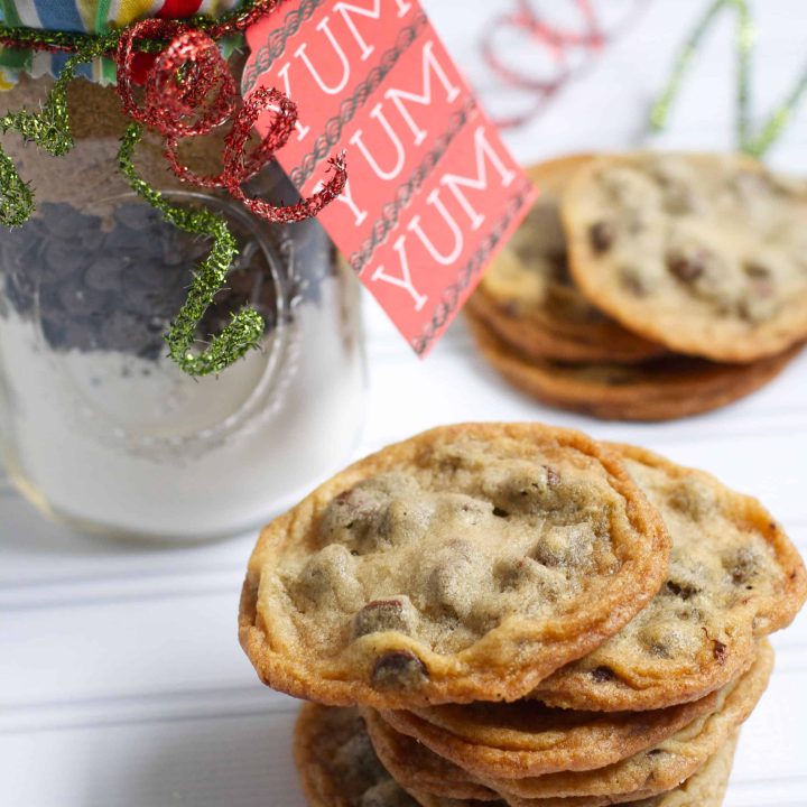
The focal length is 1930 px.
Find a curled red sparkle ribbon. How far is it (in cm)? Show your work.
Position in the image: (210, 107)
Edge pixels: (122, 33), (319, 210)
Apparent size = sqrt((319 - 122)**2 + (210 - 33)**2) = 265 px
Physical size ~ 5.3 cm
Distance from the camera = focal length * physical size / apparent size = 1930 * 5.3 / 265 = 38.6 cm
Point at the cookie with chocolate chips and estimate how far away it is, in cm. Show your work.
Position in the image: (452, 568)
Edge pixels: (240, 629), (654, 511)
Apparent size = sqrt((654 - 240)**2 + (629 - 511)**2) = 430 px
Physical size ~ 8.4 cm
Distance from the camera = focal length * physical size / apparent size = 1930 * 8.4 / 430 = 37.7 cm
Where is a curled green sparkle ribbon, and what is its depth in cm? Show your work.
Position in the image: (203, 280)
Edge pixels: (138, 123), (230, 363)
Apparent size = sqrt((230 - 138)**2 + (363 - 123)**2) = 257 px
Physical size ~ 5.3 cm
Distance from the camera = focal length * physical size / apparent size = 1930 * 5.3 / 257 = 39.8 cm
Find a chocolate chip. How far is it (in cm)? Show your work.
Position in the image: (385, 617)
Edge pixels: (353, 623), (414, 610)
Apparent size = sqrt((414 - 353)**2 + (623 - 610)**2) = 62 px
Physical size ~ 1.2 cm
Distance from the camera = focal length * physical size / apparent size = 1930 * 1.2 / 62 = 37.4 cm
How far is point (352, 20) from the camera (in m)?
0.41
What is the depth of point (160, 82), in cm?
37.6
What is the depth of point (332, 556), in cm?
38.5
